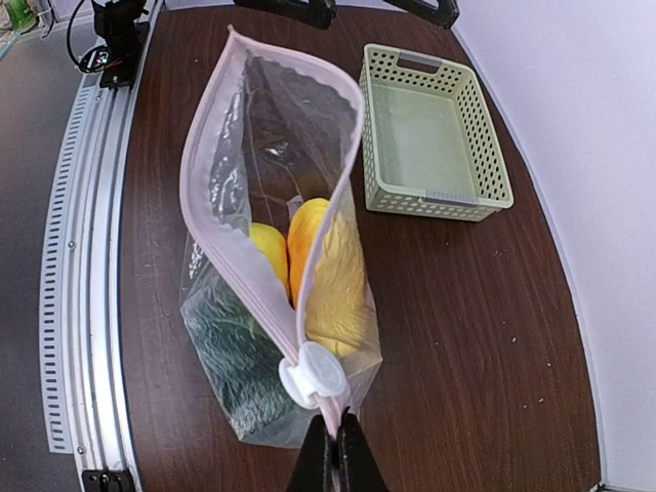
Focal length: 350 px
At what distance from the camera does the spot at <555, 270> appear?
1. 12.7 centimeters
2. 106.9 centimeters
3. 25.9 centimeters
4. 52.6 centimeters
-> 4.
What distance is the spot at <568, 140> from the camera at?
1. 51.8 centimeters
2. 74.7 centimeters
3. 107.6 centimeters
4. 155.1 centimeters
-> 1.
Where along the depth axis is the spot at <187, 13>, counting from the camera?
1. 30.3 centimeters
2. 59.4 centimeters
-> 2.
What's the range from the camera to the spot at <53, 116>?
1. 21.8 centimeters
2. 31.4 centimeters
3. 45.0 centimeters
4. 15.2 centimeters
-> 3.
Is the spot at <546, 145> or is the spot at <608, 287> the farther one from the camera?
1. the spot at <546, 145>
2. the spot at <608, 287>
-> 1.
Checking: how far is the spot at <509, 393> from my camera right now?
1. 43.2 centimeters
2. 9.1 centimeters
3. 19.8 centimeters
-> 1.
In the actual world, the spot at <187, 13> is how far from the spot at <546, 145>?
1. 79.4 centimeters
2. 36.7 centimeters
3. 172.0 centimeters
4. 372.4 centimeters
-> 1.
